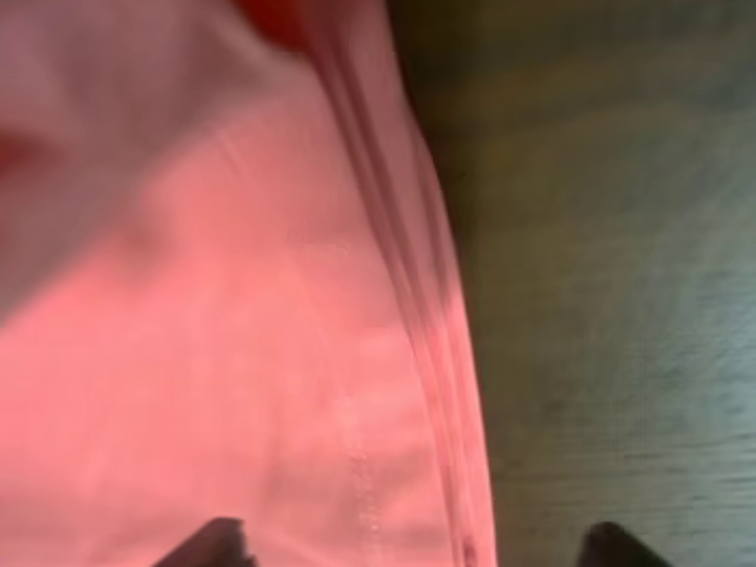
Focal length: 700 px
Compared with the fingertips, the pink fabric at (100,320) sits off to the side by 2.4 inches to the left.
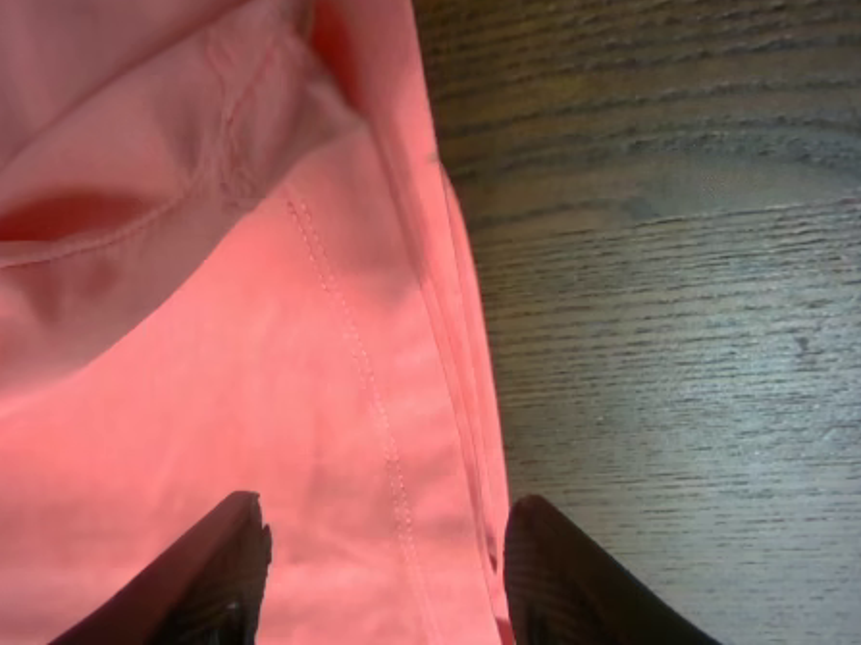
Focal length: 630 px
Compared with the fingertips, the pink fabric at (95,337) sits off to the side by 2.6 inches to the left.
